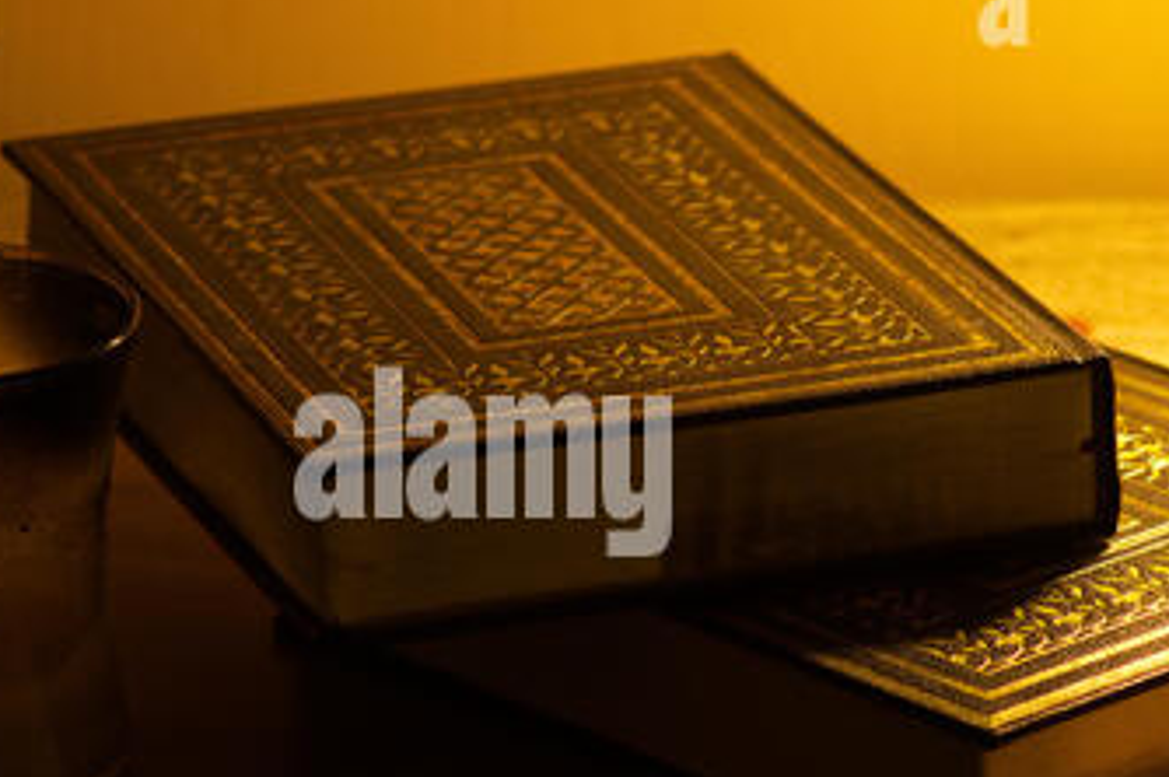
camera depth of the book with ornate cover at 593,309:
0.877 m.
